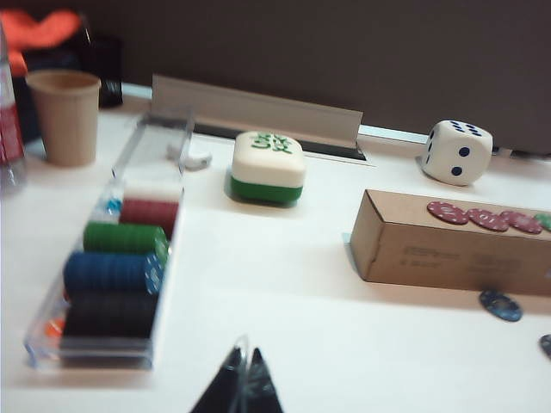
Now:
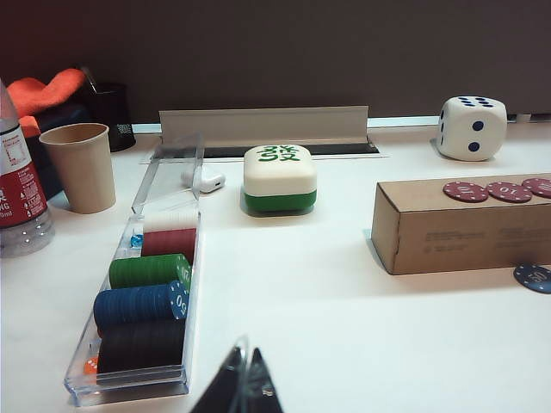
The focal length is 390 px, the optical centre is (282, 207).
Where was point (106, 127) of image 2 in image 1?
[98, 82]
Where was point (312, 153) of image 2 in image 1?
[303, 149]
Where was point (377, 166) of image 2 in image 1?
[362, 173]
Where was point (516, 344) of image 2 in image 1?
[473, 366]
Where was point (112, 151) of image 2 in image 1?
[99, 108]
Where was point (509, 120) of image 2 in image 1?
[493, 151]
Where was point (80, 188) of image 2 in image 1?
[60, 140]
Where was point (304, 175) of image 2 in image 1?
[294, 170]
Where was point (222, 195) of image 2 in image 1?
[207, 174]
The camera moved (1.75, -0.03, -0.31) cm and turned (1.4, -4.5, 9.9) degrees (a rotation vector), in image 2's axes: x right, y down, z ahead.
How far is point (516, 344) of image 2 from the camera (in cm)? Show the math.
Match in image 1: (473, 366)
Lens distortion: small
With the camera's turn undone = (473, 366) rotated by (-1.4, 4.5, -9.9) degrees = (542, 345)
Parallax in x = 542 - 516 = 26 px
Pixels from centre = 542 - 282 = 260 px
Depth = (focal length * move right - pixels from centre * move ahead) / parallax = (390 * 1.75 - 260 * (-0.31)) / 26 = (682.5 - (-80.6)) / 26 = 763.1 / 26 = 29.4 cm
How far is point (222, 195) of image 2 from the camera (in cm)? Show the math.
Match in image 1: (207, 174)
Lens distortion: small
With the camera's turn undone = (207, 174) rotated by (-1.4, 4.5, -9.9) degrees = (235, 194)
Parallax in x = 235 - 222 = 13 px
Pixels from centre = 235 - 282 = -47 px
Depth = (focal length * move right - pixels from centre * move ahead) / parallax = (390 * 1.75 - (-47) * (-0.31)) / 13 = (682.5 - 14.57) / 13 = 667.93 / 13 = 51.4 cm
